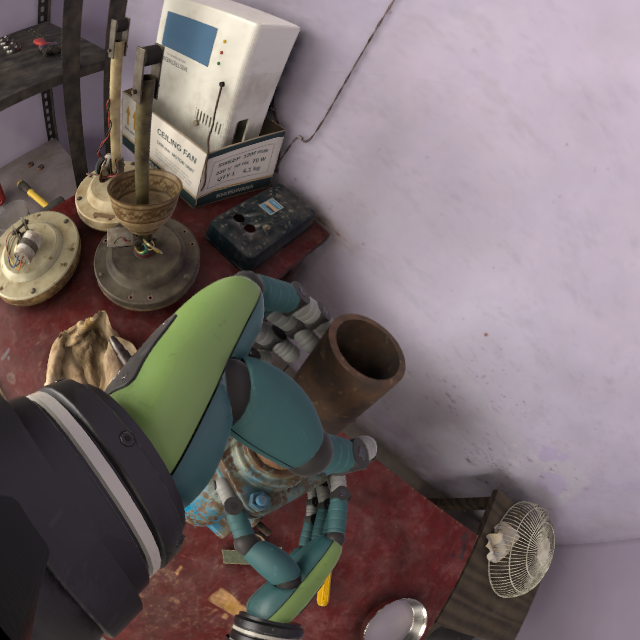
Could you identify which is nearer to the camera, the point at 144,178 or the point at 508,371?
the point at 144,178

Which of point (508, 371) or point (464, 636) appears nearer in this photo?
point (508, 371)

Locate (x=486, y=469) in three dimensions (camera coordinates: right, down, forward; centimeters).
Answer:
(67.7, 60.8, 106.7)

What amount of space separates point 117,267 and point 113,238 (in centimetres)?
6.9

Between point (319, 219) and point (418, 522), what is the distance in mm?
766

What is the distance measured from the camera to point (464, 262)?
642mm

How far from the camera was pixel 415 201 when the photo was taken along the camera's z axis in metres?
0.622

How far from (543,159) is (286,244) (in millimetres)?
578

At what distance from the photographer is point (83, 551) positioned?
3.3cm

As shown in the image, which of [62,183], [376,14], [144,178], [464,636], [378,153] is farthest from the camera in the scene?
[464,636]

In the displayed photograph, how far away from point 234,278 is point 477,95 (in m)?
0.560

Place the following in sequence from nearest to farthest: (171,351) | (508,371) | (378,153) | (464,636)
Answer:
(171,351), (378,153), (508,371), (464,636)

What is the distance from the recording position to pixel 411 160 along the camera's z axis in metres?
0.566

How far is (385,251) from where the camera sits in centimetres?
75.2

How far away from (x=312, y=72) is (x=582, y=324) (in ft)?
2.650

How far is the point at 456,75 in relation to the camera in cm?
40.3

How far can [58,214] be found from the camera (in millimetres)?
475

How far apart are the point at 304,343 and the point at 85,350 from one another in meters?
0.463

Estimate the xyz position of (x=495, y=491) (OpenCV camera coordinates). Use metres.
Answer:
(0.637, 0.622, 0.910)

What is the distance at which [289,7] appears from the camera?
1.448ft

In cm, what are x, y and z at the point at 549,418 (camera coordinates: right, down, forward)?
(67.9, 29.1, 73.4)

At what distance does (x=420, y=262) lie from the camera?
712 mm

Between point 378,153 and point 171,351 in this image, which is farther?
point 378,153
